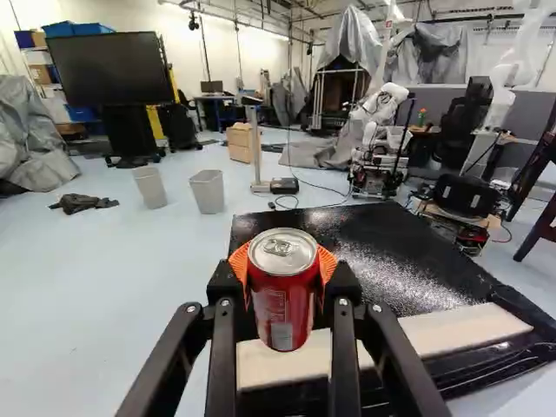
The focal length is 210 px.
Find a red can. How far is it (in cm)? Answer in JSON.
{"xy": [279, 314], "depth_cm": 16.5}
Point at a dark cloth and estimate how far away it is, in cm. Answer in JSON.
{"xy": [72, 203], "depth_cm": 216.4}
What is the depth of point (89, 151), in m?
4.34
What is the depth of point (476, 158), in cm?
147.0
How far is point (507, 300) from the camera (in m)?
0.30
